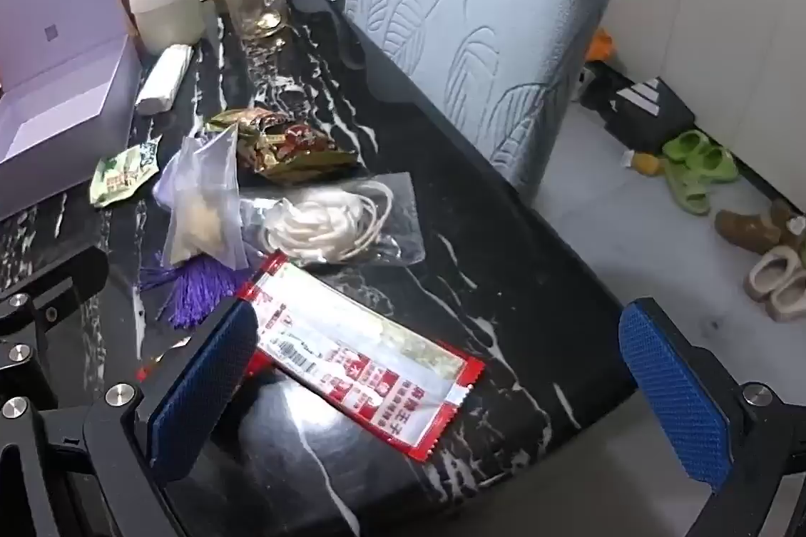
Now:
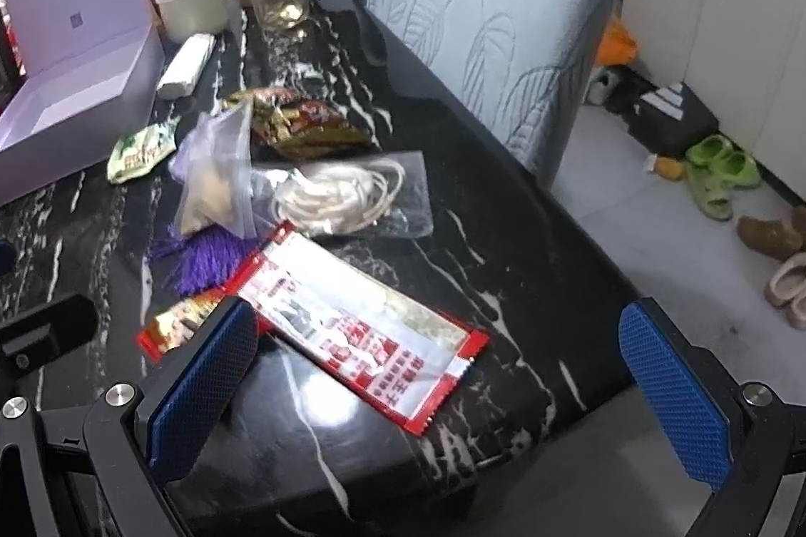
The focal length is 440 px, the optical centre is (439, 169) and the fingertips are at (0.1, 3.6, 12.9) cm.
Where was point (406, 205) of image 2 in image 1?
[397, 230]
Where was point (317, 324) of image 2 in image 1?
[316, 358]
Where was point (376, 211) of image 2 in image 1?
[367, 238]
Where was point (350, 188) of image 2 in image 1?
[340, 215]
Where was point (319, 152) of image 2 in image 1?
[306, 176]
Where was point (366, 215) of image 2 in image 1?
[357, 243]
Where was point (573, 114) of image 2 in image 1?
[557, 129]
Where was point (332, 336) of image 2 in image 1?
[331, 369]
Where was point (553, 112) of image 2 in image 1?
[538, 129]
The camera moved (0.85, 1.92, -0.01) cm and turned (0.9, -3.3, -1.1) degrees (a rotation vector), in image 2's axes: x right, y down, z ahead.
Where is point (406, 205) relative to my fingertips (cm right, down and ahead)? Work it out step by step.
In image 1: (397, 230)
Lens distortion: small
With the camera's turn undone = (397, 230) rotated by (-0.9, 3.3, 1.1) degrees = (421, 236)
Shift in y = 236 - 205 = 31 px
Pixels from centre = 236 - 169 = 67 px
Depth = (focal length * move down - pixels from centre * move ahead) / shift = (440 * 1.92 - 67 * (-0.01)) / 31 = (844.8 - (-0.67)) / 31 = 845.47 / 31 = 27.3 cm
Right of the camera = (x - centre x) * depth / focal length = (406 - 439) * 27.3 / 440 = -2.0 cm
Down from the camera = (y - centre y) * depth / focal length = (205 - 169) * 27.3 / 440 = 2.2 cm
From the fingertips = (right, down, depth) - fingertips = (-2.0, 2.2, 27.3) - (0.1, 3.6, 12.9) = (-2.1, -1.4, 14.4) cm
If I closed now, would that point be between the fingertips? no
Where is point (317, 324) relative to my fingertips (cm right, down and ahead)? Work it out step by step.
In image 1: (316, 358)
Lens distortion: too large to triangulate
Depth by eye: about 20.1 cm
Right of the camera: about -6.0 cm
Down from the camera: about 7.6 cm
From the fingertips = (right, down, depth) - fingertips = (-6.0, 7.6, 20.1) - (0.1, 3.6, 12.9) = (-6.1, 4.0, 7.2) cm
If I closed now, would that point be between the fingertips? no
